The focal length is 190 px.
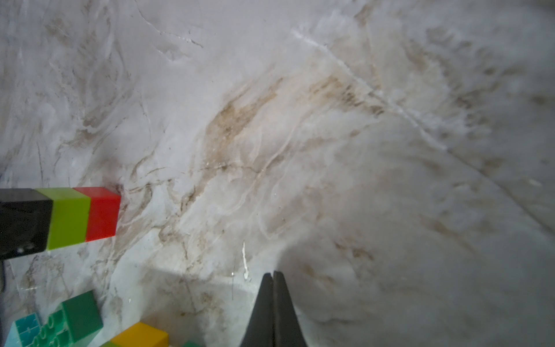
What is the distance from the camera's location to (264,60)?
0.109m

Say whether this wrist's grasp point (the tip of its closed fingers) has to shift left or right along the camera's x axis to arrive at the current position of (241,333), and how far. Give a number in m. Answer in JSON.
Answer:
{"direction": "left", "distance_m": 0.018}

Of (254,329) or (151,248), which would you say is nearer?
(254,329)

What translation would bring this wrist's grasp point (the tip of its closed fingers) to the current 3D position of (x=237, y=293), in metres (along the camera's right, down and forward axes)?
(-0.021, 0.013, 0.014)

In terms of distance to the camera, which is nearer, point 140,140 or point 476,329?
point 476,329

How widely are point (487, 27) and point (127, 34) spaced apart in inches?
9.07

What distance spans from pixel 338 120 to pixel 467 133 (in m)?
0.047

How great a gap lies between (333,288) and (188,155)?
0.364 feet

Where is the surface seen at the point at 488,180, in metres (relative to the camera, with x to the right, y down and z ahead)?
(0.077, 0.003, 0.070)

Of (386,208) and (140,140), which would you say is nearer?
(386,208)

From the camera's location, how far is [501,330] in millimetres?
67

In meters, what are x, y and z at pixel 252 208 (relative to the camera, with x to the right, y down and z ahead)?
(-0.012, 0.019, 0.108)

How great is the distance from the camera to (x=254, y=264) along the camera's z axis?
0.106 meters

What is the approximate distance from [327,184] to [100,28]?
0.811 feet

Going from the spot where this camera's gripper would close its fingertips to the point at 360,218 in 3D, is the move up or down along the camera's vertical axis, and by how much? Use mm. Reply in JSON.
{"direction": "up", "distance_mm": 32}

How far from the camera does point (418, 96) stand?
79mm

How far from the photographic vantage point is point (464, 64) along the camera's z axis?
0.074 metres

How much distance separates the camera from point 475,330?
2.72 inches

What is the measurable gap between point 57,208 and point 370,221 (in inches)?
7.09

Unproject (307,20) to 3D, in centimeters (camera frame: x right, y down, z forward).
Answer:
(1.8, -7.3, 10.0)

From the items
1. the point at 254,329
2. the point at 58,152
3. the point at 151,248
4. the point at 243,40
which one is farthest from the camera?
the point at 58,152

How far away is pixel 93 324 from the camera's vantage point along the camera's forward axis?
158mm

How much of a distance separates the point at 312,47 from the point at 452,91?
62mm

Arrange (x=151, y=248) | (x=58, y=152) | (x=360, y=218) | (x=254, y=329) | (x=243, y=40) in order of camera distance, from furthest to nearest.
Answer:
(x=58, y=152), (x=151, y=248), (x=243, y=40), (x=360, y=218), (x=254, y=329)

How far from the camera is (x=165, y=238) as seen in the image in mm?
135

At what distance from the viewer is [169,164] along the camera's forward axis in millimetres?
137

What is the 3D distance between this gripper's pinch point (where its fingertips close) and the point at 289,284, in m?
0.008
